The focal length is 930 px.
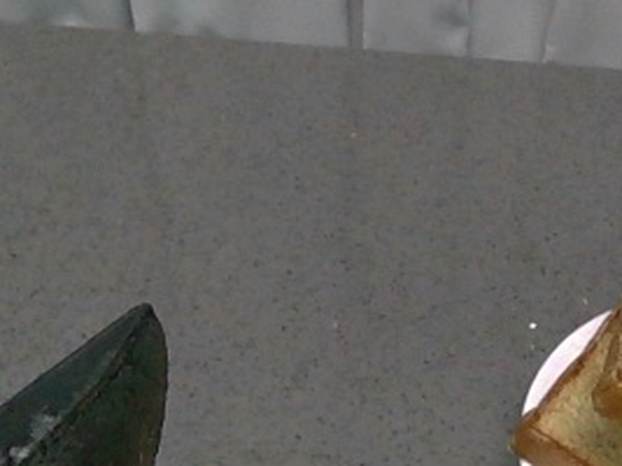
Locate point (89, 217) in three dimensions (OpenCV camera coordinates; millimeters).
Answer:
(-127, -10, 572)

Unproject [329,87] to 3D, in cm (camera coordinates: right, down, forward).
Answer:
(1.5, -10.9, 69.6)

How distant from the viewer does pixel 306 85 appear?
0.701 meters

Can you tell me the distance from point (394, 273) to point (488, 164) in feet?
0.433

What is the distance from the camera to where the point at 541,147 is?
2.037 ft

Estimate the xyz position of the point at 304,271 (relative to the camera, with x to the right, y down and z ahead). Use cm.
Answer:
(-0.2, 2.1, 52.2)

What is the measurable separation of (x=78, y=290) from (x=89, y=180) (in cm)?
10.8

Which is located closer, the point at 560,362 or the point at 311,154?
the point at 560,362

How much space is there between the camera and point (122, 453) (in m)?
0.092

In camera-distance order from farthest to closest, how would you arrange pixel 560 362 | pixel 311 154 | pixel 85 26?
pixel 85 26 → pixel 311 154 → pixel 560 362

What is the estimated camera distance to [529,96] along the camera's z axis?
682 millimetres

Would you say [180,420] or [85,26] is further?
[85,26]

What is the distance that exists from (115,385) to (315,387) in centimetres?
36.7

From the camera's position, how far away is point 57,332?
49.2 cm

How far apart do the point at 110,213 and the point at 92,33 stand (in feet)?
0.857

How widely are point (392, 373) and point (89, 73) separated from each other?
1.264 feet

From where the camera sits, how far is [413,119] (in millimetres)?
654

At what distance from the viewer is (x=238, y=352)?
47.2 centimetres

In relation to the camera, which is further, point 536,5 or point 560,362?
point 536,5

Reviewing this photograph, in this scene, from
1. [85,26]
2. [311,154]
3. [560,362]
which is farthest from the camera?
[85,26]

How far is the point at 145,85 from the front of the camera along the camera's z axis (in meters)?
0.704

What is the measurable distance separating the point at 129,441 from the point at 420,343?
15.18 inches

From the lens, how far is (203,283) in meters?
0.517
